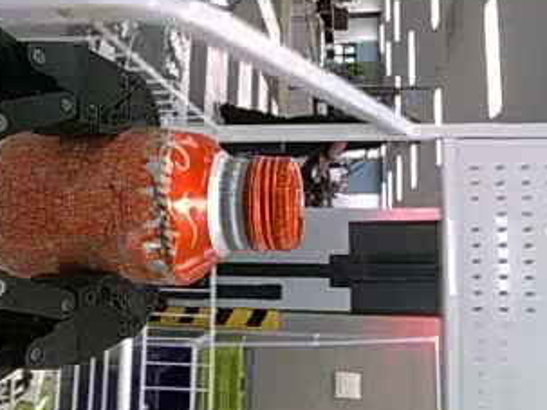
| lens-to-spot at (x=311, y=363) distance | 2.0 meters |
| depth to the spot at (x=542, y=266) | 0.4 meters |
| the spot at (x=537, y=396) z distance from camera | 0.4 meters |
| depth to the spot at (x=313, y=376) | 2.0 meters |
